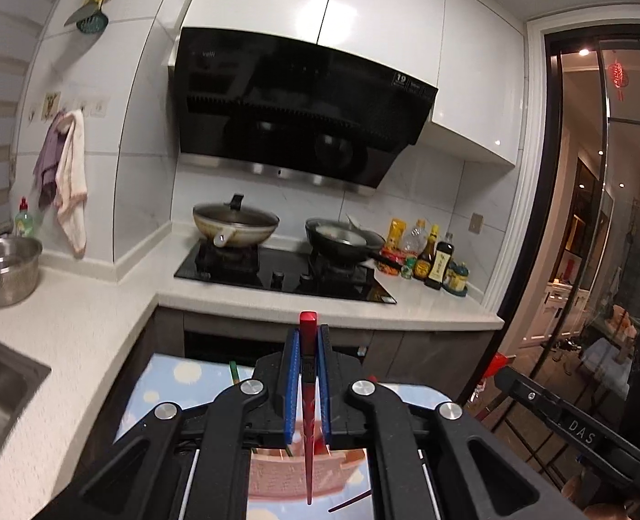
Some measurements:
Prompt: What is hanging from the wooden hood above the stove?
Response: The hood is glossy black, not wooden, and nothing hangs from it.

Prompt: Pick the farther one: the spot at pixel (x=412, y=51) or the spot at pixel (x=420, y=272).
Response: spot at pixel (x=420, y=272)

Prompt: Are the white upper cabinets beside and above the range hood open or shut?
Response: They are shut.

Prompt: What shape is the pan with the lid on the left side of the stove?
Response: The pan is round, with a domed lid.

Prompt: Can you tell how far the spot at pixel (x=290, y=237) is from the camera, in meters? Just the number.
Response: 1.32

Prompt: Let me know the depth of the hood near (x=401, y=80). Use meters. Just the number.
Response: 0.78

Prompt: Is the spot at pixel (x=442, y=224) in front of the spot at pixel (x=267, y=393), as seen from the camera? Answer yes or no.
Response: no

